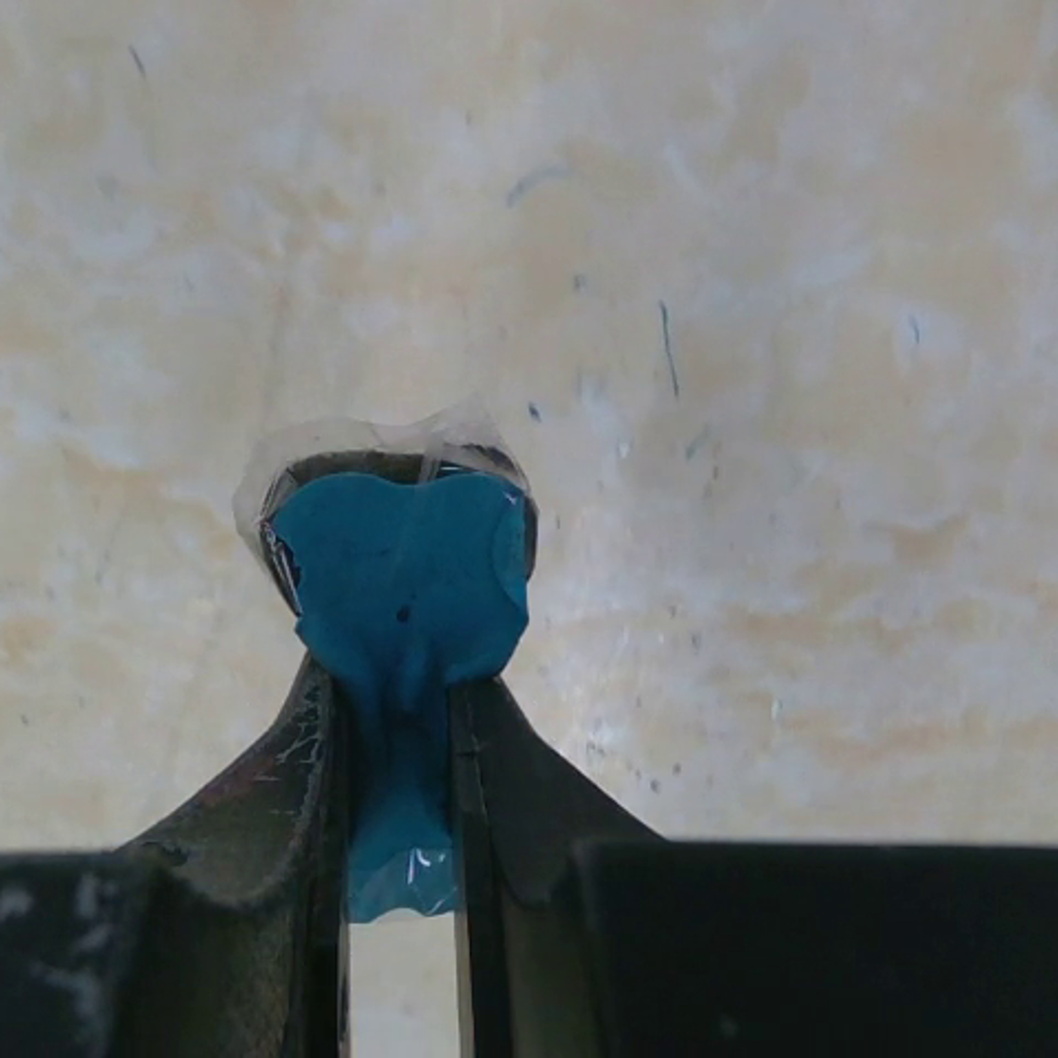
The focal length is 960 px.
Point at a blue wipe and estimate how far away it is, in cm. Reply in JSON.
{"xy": [402, 549], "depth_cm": 11.8}
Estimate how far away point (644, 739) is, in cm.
26.6
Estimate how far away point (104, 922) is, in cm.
3.5
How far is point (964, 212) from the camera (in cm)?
24.8
